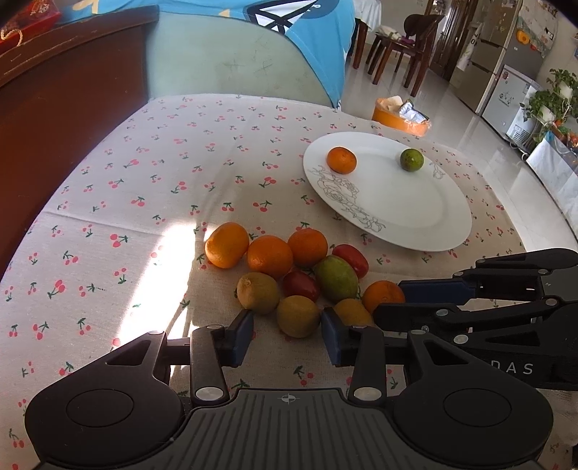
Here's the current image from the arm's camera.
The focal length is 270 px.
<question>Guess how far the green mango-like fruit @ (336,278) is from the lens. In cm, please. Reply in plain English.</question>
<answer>The depth of the green mango-like fruit @ (336,278) is 17.6 centimetres.</answer>
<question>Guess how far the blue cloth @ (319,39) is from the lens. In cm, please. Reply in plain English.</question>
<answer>The depth of the blue cloth @ (319,39) is 29.7 centimetres.</answer>
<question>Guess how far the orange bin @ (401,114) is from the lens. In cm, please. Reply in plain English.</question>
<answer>The depth of the orange bin @ (401,114) is 72.1 centimetres.</answer>
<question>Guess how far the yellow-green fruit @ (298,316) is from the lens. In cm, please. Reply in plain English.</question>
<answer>The depth of the yellow-green fruit @ (298,316) is 15.4 centimetres.</answer>
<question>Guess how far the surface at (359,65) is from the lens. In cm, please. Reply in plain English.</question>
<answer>The depth of the surface at (359,65) is 212.2 centimetres.</answer>
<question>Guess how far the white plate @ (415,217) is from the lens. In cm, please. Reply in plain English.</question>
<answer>The depth of the white plate @ (415,217) is 25.8 centimetres.</answer>
